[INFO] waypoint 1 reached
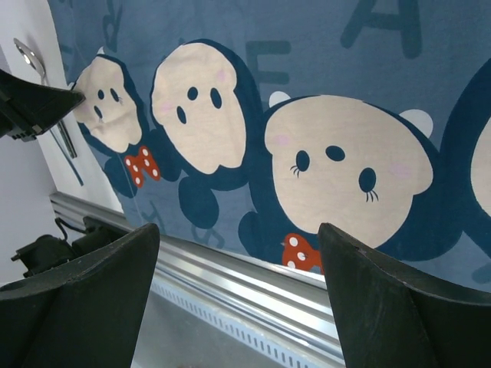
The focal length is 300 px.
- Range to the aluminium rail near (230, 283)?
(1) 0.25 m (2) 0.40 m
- (2)
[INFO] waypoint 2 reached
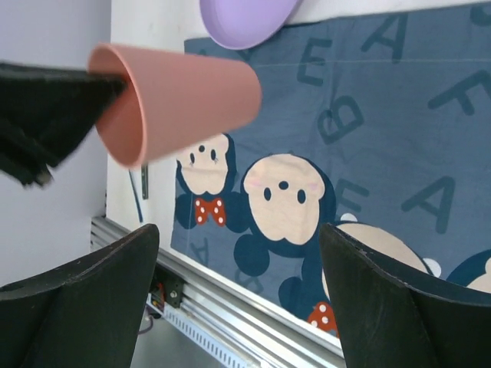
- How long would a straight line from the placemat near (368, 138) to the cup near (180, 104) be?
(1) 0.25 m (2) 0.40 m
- (1)
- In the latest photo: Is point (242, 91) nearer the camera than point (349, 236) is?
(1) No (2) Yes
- (1)
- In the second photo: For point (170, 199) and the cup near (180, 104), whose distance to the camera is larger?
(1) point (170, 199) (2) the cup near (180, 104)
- (1)
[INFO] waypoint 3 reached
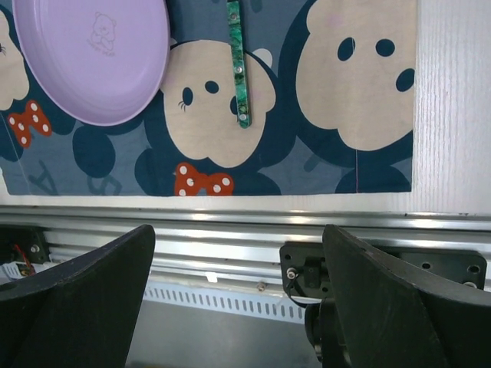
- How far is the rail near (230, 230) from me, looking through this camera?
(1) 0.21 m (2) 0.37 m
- (2)
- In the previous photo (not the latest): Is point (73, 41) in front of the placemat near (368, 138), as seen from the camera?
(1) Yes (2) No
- (2)
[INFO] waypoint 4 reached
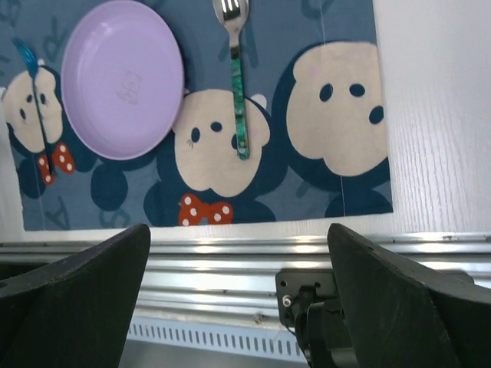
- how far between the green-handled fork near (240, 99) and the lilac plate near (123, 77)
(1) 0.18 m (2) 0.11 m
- (1)
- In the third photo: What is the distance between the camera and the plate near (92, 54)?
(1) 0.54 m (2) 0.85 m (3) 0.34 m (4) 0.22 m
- (3)
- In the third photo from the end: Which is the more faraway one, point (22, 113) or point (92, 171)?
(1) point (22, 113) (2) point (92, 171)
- (2)
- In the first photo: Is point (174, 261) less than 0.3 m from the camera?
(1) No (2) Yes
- (1)
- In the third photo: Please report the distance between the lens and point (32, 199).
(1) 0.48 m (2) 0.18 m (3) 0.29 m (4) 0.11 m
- (1)
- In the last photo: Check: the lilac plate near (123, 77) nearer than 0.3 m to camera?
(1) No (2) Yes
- (1)
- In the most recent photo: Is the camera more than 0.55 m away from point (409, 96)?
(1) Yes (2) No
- (2)
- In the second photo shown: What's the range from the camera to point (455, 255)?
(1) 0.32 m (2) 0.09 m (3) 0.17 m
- (1)
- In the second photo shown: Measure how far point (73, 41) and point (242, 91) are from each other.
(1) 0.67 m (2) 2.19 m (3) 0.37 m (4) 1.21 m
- (1)
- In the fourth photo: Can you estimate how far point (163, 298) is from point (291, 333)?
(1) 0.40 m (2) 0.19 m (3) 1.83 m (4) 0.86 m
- (2)
